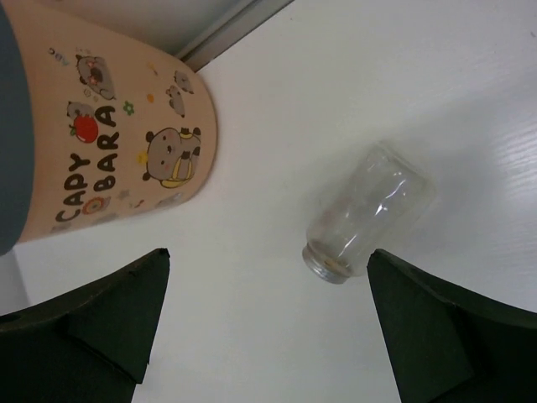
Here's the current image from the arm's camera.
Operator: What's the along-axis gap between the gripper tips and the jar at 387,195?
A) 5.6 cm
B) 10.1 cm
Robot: B
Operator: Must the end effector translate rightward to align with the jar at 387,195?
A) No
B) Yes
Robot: B
